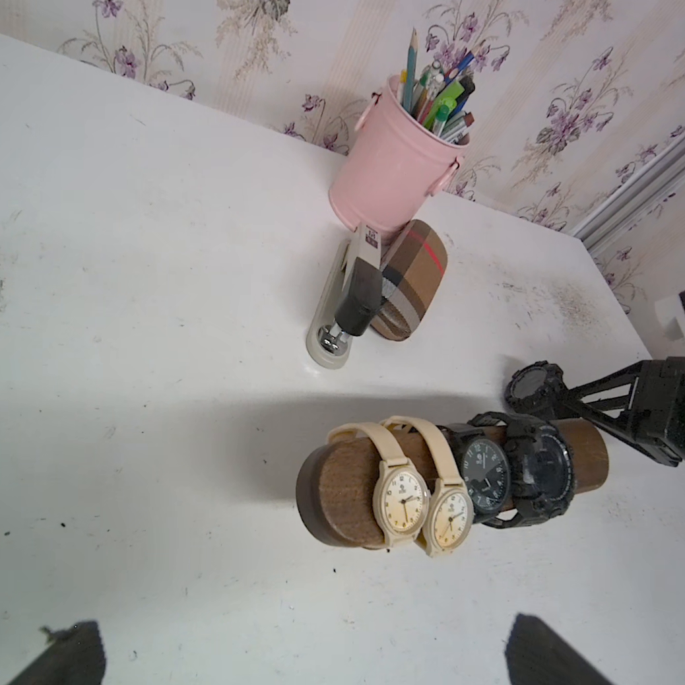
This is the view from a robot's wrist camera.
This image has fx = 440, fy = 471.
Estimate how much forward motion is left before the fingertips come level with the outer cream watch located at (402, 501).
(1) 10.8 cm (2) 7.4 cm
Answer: (1)
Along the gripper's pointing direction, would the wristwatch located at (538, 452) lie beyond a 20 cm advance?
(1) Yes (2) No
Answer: (2)
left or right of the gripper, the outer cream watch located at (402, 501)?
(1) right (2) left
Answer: (1)
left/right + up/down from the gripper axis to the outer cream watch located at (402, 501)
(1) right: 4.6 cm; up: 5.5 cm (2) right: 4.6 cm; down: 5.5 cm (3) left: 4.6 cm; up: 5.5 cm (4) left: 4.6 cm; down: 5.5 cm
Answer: (2)
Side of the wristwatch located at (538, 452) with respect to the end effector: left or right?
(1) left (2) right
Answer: (2)
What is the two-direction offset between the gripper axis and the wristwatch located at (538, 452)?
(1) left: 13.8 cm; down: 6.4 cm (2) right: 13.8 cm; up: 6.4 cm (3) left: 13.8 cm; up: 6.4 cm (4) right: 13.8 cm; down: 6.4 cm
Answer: (4)
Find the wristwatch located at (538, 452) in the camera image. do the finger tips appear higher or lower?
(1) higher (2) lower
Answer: (2)
